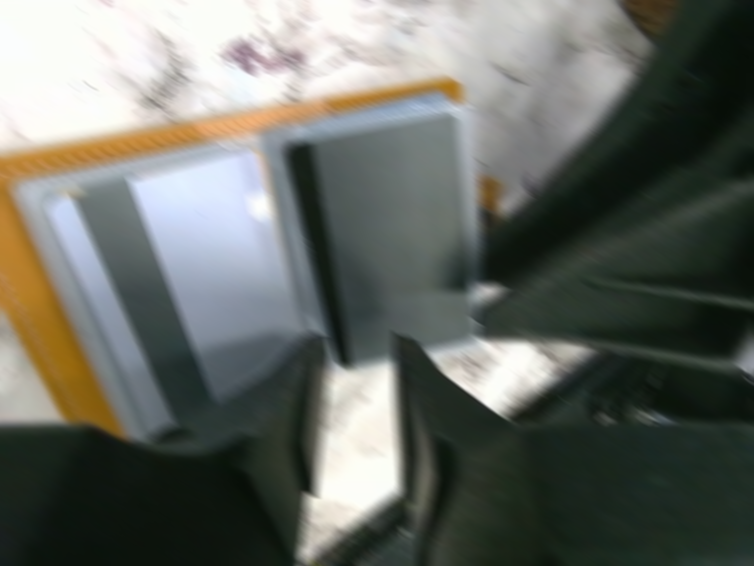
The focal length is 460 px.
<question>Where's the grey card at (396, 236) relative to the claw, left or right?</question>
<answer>Right.</answer>
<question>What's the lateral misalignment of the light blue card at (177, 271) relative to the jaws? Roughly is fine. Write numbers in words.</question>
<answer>Fifty millimetres left.</answer>
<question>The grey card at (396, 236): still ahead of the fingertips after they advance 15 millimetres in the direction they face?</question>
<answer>Yep.</answer>
